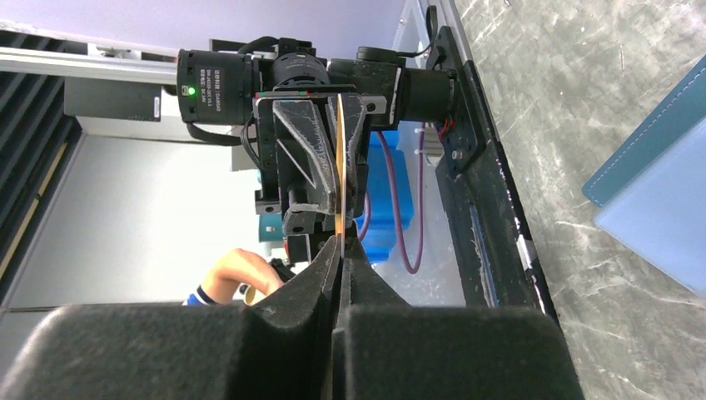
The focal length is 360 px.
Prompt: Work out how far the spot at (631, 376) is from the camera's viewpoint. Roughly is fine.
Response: I'd estimate 21 centimetres.

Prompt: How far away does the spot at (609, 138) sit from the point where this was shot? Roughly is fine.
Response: Estimated at 23 centimetres.

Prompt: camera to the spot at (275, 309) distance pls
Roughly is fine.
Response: About 7 centimetres from the camera.

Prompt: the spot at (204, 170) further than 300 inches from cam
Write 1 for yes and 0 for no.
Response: 0

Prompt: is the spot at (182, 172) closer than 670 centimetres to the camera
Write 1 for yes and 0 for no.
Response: 1

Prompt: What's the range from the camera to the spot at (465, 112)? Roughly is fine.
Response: Its depth is about 40 centimetres.

